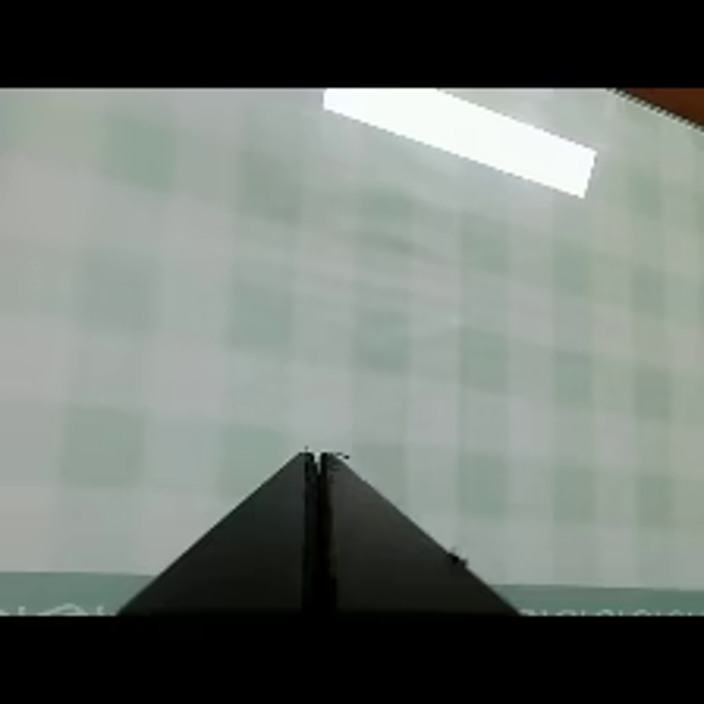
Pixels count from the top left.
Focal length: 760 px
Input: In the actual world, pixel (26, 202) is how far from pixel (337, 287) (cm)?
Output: around 17.2 centimeters
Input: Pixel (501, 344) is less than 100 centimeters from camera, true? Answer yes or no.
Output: yes
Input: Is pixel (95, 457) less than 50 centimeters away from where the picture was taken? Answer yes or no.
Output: yes
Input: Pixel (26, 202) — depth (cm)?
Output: around 36.4 centimeters
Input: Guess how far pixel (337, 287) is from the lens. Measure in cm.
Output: around 43.9 centimeters
